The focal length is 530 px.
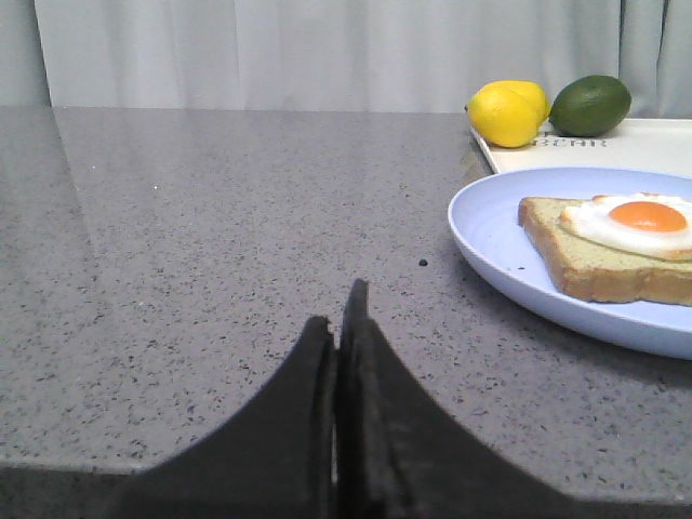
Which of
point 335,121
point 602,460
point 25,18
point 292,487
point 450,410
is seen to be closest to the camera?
point 292,487

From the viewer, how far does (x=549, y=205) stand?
1.177ft

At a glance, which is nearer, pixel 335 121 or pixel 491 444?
pixel 491 444

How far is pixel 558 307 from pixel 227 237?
0.228 meters

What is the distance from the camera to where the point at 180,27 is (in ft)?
2.448

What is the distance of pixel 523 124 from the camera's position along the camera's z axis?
548 millimetres

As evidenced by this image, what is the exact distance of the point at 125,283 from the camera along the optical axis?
317mm

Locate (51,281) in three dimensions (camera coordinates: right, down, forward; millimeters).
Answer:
(-177, 28, 320)

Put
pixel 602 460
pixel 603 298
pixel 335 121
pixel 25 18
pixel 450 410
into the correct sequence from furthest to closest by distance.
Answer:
1. pixel 25 18
2. pixel 335 121
3. pixel 603 298
4. pixel 450 410
5. pixel 602 460

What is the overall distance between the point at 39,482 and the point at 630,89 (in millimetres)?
789

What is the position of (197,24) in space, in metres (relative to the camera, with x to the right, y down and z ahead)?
(-0.208, -0.293, 0.742)

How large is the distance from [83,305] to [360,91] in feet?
1.820

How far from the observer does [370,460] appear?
0.070 meters

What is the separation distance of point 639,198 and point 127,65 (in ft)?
2.311

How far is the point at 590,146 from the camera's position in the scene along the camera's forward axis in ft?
1.914

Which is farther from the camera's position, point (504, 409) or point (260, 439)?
point (504, 409)

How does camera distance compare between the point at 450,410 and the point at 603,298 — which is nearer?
the point at 450,410

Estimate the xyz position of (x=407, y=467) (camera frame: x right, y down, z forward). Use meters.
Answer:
(0.007, 0.028, 0.063)

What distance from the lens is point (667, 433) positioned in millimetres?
212

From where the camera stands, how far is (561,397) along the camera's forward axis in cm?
22.9

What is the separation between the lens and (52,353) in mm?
257

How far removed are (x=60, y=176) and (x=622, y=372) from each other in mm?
491
